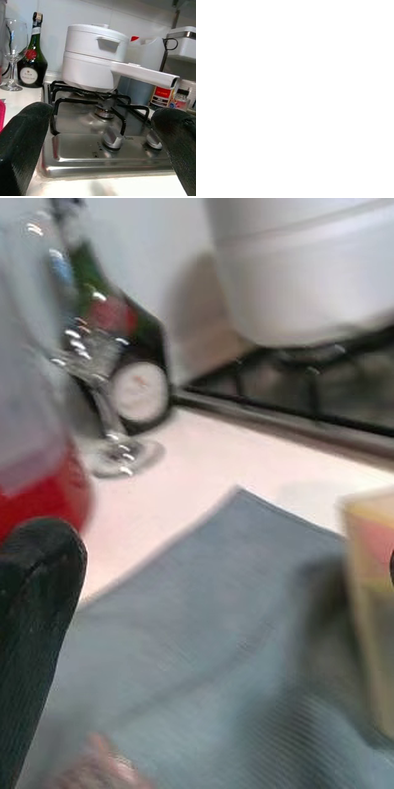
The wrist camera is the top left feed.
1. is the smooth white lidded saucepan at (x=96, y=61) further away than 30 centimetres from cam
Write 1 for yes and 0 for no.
1
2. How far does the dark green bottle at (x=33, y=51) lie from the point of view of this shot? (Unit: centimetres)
Approx. 52.6 centimetres.
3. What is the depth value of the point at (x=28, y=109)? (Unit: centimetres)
Approx. 7.9 centimetres.
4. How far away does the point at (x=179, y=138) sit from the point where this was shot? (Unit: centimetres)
Approx. 7.8 centimetres.
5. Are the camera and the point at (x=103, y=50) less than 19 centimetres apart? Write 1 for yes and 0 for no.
0
